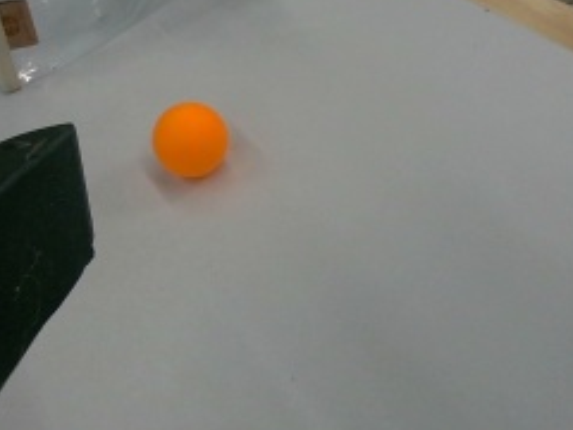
If something were placed exactly halfway between the small brown label at (15,10) and the orange ball at (189,130), would it appear to the left of the small brown label at (15,10)? Answer in JSON.
Answer:
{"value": "no"}
Suppose the image is cut down the middle and the two halves trade places. Would the orange ball at (189,130) then sit in the left-hand half? Answer in JSON.
Answer:
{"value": "no"}
The small brown label at (15,10) would fall on which page of a book spread, left or right, if the image is printed as-is? Answer in JSON.
Answer:
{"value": "left"}
